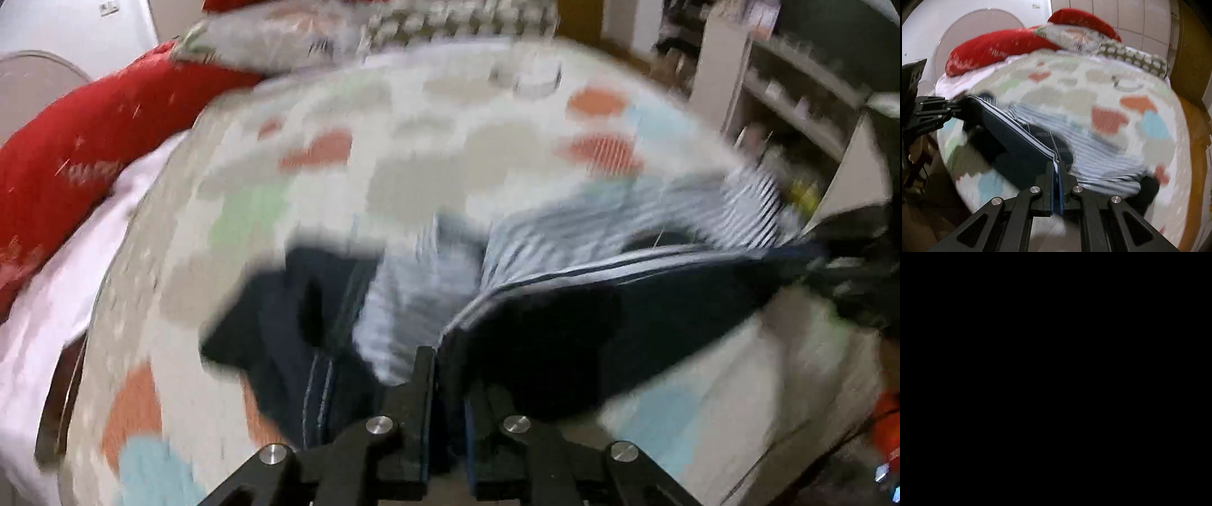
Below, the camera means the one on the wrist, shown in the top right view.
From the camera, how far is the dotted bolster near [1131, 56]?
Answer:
475 mm
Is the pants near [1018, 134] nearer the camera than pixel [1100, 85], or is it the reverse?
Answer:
The pants near [1018, 134]
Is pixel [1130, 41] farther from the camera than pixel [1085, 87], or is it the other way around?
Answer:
Pixel [1130, 41]
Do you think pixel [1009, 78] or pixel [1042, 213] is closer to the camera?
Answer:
Pixel [1042, 213]
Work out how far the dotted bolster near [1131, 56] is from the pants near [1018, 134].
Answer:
659 mm
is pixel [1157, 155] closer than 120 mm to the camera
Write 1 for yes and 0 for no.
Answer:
0
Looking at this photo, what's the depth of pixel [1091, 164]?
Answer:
179 mm
